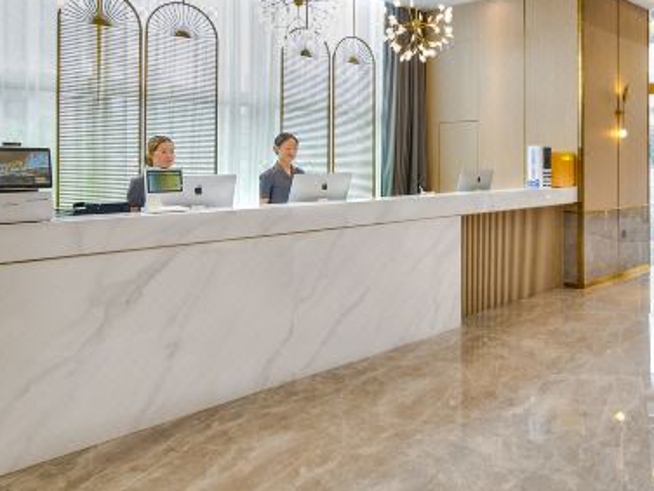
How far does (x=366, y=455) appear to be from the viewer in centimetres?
365

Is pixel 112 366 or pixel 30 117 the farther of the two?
pixel 30 117

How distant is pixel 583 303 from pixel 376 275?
270cm

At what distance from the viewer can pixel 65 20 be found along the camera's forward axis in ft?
21.5

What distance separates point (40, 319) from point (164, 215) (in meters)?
0.83

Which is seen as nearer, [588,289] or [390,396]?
[390,396]

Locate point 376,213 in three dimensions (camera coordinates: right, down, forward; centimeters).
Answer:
(45, -27, 527)

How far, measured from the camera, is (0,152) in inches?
149

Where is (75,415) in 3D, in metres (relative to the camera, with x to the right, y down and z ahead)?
(-1.26, 0.87, 4.10)

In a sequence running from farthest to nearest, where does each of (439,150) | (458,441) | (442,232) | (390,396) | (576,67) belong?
(439,150) → (576,67) → (442,232) → (390,396) → (458,441)

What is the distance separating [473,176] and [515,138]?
1914mm

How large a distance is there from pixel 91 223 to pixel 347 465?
6.23ft

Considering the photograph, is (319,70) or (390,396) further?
(319,70)

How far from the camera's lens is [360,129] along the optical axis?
28.6ft

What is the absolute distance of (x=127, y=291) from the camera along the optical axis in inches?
164

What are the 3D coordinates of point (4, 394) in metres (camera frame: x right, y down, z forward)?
(-1.51, 0.70, 3.86)

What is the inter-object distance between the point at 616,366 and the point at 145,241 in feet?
11.0

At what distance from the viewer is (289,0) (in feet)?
23.7

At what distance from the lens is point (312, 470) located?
3.55m

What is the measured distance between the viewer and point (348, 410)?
432 cm

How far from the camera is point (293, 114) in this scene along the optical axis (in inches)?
317

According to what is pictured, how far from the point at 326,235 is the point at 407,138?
428 centimetres

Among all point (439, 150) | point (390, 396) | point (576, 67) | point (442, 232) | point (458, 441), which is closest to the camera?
point (458, 441)
